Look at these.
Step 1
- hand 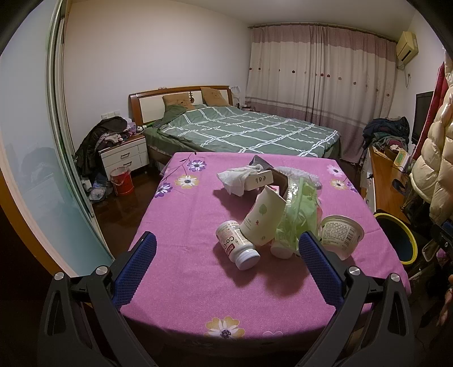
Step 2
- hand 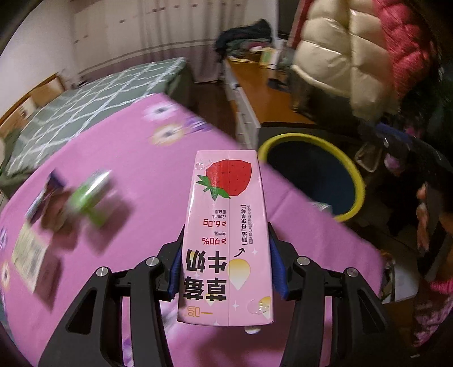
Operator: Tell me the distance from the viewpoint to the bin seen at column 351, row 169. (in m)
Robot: 0.31
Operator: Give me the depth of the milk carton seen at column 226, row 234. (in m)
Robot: 0.09
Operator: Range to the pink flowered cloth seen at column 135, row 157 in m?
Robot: 0.25
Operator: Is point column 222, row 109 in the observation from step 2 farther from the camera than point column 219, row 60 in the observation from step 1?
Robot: no
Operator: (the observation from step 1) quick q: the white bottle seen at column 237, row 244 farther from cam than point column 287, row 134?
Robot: no
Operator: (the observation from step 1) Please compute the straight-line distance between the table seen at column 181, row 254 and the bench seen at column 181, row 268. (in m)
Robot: 0.03
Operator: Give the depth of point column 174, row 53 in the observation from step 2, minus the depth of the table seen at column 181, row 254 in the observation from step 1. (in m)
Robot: 1.77
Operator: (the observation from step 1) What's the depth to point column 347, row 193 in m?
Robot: 0.45
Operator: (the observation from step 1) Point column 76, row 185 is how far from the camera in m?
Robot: 1.10
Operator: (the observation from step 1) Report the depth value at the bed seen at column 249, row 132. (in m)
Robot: 1.64
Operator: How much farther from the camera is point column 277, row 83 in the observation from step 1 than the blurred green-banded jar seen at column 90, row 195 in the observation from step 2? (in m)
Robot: 2.75
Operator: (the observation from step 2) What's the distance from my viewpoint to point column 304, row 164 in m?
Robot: 0.42
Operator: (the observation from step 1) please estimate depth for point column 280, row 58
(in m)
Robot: 2.60
